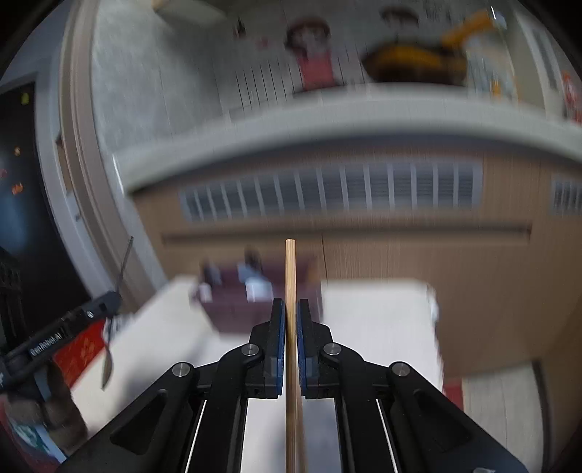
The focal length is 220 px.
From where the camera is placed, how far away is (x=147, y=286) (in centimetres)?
55.0

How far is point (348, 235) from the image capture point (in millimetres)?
378

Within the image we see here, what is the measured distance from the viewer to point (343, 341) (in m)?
0.313

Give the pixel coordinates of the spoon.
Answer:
[108, 366]

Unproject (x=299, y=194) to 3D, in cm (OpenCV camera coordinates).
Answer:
(1.7, -8.7, 36.3)

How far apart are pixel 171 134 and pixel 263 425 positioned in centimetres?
81.5

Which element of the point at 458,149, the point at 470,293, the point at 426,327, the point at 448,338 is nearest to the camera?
the point at 458,149

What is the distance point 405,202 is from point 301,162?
17.4 centimetres

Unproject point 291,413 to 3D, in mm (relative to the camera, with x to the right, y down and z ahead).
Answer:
(2, 91, 97)

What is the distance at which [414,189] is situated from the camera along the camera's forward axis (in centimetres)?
29.6

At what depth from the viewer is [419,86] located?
0.349m

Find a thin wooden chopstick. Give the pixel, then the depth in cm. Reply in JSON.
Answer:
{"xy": [290, 275], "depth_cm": 14.2}

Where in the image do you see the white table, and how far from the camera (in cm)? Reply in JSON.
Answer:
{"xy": [378, 312], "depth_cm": 34.8}

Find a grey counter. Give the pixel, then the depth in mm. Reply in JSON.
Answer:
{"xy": [327, 120], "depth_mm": 268}

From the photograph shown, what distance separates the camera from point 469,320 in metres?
0.368

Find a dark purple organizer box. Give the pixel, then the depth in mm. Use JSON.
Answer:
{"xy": [233, 302], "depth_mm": 287}

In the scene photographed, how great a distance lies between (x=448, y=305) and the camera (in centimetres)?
36.9

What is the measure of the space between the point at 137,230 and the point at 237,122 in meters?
0.436

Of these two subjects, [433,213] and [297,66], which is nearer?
[433,213]

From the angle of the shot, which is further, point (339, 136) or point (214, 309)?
point (214, 309)

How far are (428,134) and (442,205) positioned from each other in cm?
11.4

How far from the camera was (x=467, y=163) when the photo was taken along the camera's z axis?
0.798 feet

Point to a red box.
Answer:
(82, 348)
